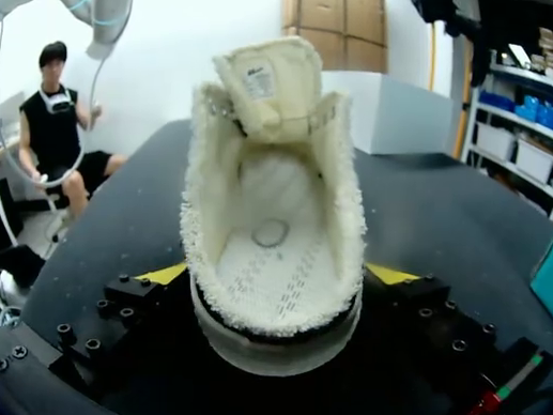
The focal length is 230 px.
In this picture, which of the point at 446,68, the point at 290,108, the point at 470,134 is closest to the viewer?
the point at 290,108

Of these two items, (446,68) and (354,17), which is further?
(446,68)

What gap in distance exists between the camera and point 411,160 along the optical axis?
1.151 feet

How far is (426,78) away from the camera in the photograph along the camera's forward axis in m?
1.486

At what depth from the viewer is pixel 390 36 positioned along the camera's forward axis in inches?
50.11

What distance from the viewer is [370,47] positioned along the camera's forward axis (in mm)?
1239

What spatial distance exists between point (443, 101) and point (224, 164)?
511 mm

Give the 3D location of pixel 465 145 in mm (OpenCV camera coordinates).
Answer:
(1860, -549, 1582)

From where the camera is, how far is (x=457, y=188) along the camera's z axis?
0.256 meters

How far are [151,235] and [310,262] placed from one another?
0.380 feet

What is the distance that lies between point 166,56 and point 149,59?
12.5 cm

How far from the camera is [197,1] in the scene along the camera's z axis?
94.6cm

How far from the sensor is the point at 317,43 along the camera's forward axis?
1.163 meters

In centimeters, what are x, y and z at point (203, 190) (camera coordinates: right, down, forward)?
(-3.3, -0.7, 9.8)

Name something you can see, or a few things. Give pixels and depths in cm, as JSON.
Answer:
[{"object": "shoe", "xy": [273, 244], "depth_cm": 12.8}]

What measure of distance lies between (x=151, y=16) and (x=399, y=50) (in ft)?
6.331

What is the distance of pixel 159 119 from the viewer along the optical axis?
1314mm

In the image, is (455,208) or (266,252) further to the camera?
(455,208)
